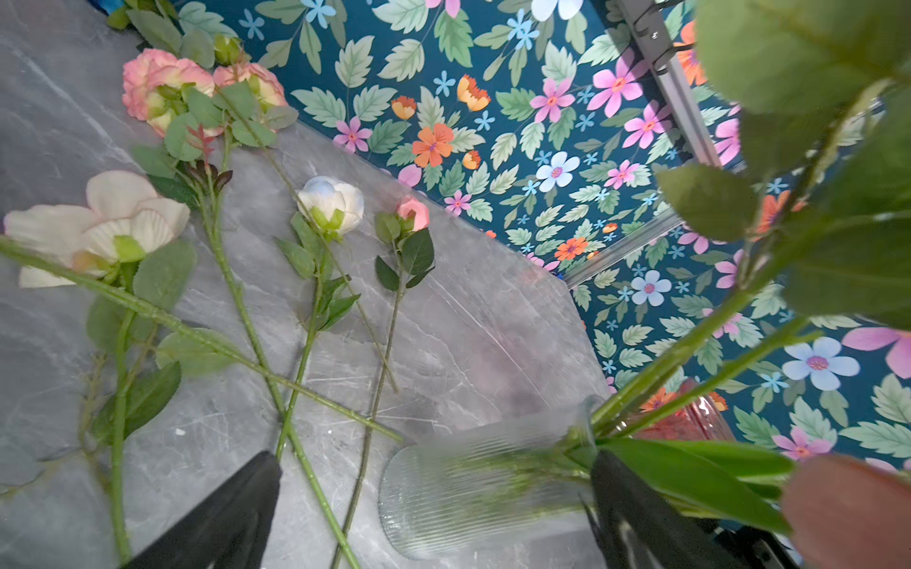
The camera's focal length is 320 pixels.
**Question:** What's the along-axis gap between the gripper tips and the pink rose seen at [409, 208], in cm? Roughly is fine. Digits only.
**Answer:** 41

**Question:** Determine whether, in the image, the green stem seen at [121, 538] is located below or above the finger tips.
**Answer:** below

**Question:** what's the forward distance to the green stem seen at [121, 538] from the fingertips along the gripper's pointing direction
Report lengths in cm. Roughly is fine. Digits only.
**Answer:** 4

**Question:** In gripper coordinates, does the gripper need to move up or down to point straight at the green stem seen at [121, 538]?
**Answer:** down

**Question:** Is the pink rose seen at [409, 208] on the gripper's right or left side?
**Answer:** left

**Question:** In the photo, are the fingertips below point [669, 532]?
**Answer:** no

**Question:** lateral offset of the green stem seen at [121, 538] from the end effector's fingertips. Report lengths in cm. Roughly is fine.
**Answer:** 18 to the left

